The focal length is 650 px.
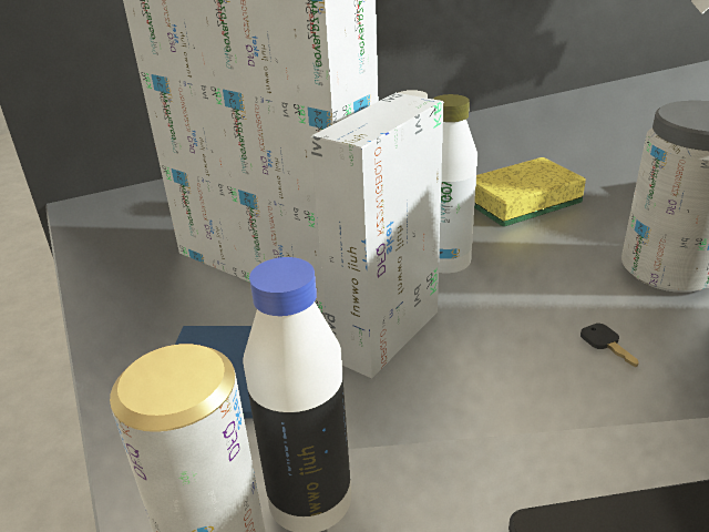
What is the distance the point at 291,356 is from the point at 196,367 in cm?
4.4

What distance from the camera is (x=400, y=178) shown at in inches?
16.58

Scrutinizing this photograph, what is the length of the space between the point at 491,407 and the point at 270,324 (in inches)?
8.03

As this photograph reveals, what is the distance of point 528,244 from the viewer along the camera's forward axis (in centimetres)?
61.8

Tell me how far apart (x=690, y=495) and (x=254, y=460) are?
25.7 centimetres

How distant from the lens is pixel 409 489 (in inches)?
15.24

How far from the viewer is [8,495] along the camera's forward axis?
1.561 meters

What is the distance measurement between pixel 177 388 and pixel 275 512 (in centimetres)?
13.1

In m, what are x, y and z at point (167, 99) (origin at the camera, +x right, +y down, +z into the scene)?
(-0.152, -0.136, 0.533)

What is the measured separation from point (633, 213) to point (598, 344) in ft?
0.425

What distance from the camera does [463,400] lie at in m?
0.448

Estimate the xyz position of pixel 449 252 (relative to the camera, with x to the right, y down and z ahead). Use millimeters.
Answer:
(83, -12, 571)

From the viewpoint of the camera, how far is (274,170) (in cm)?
49.5

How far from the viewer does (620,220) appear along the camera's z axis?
650 millimetres

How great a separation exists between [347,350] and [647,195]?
272mm

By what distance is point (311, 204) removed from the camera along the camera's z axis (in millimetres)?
487

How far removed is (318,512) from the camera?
1.171 ft

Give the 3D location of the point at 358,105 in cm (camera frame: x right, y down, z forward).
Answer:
(0.3, -11.2, 45.5)
